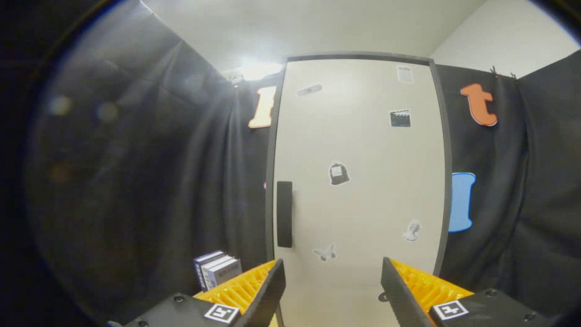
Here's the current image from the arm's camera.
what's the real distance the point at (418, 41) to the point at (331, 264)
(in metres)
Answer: 2.214 m
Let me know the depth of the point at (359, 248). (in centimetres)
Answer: 30.8 cm
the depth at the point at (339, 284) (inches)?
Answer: 12.0 in
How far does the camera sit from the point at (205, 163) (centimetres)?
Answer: 95.8 cm
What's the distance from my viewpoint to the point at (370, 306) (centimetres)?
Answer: 28.0 cm
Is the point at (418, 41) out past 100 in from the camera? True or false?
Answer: false
